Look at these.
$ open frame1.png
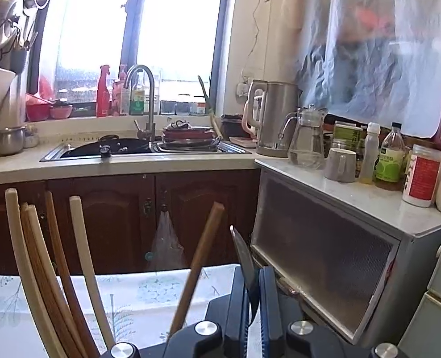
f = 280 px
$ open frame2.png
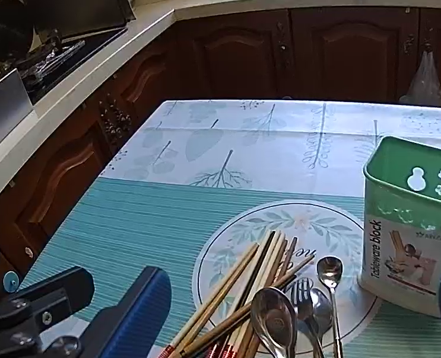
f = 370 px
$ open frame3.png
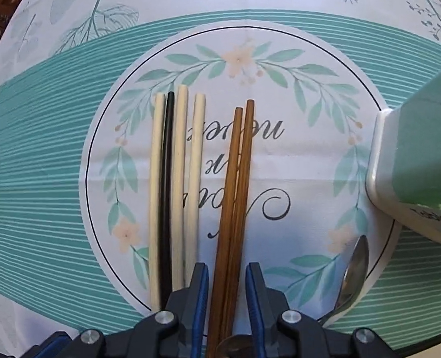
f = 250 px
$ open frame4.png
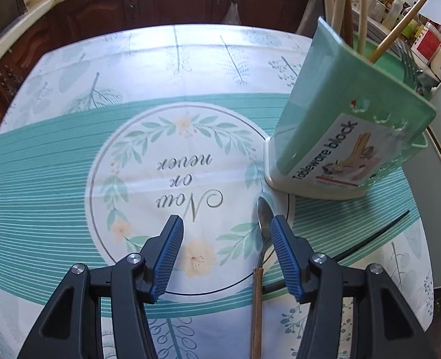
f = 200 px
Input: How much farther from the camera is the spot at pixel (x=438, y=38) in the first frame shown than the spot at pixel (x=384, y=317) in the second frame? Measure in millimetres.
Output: 232 millimetres
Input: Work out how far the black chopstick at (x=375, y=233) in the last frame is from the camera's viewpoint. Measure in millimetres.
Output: 176 millimetres
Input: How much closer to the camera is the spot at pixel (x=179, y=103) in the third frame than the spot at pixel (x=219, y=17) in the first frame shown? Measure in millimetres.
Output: 1256 millimetres
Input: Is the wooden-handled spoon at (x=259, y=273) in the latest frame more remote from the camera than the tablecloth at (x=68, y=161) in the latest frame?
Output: no
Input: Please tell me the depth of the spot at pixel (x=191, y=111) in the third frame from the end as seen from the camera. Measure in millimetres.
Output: 674 millimetres
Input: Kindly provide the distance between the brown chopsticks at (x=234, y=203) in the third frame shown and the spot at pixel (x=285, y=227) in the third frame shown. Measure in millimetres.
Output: 30 millimetres
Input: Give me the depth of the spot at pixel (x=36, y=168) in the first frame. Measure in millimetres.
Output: 689 millimetres
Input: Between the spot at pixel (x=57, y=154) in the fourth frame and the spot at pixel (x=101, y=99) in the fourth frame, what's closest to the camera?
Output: the spot at pixel (x=57, y=154) in the fourth frame
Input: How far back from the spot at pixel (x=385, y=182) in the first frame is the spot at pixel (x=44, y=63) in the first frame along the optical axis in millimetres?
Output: 503 millimetres
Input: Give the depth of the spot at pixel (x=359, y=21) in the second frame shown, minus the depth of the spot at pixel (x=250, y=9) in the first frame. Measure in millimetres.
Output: -427 millimetres
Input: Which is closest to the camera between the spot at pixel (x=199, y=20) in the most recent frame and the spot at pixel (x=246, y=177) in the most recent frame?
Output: the spot at pixel (x=246, y=177) in the most recent frame
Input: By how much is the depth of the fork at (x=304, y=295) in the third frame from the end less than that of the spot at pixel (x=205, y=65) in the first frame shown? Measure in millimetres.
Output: 1123 millimetres
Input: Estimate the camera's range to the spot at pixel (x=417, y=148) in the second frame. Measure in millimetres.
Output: 259 millimetres
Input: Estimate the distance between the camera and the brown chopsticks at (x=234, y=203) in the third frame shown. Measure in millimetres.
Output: 128 millimetres
